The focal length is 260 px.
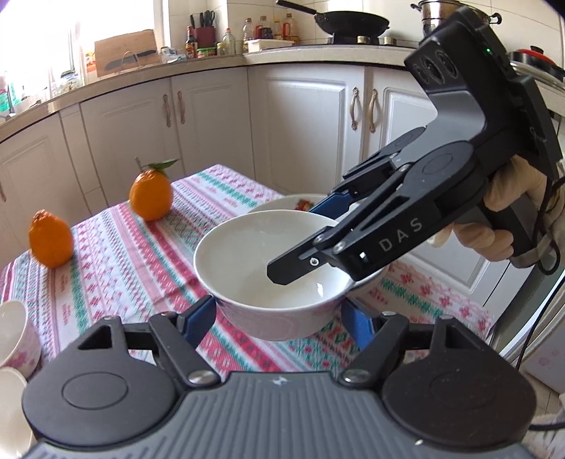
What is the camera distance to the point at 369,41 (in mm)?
665

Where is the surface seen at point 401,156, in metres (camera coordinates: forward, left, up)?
(0.151, -0.078, 0.052)

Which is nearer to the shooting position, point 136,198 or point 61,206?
point 136,198

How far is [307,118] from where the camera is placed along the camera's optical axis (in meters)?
0.925

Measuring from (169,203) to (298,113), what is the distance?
28.75 inches

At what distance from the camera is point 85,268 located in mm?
310

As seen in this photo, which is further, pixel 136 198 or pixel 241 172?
pixel 241 172

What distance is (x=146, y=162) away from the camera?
0.964 metres

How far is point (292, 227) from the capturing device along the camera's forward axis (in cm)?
20.0

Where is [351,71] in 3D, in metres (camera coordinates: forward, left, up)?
(0.679, -0.221, 0.515)

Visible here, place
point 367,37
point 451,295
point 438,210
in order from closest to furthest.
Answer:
point 438,210 < point 451,295 < point 367,37

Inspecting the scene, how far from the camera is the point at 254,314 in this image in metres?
0.120

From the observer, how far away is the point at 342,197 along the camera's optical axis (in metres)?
0.200

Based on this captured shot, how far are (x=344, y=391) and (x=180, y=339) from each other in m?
0.055

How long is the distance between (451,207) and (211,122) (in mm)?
1167

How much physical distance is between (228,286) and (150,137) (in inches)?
39.57

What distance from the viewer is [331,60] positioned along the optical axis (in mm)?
674

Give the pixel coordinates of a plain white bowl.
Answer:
(261, 261)
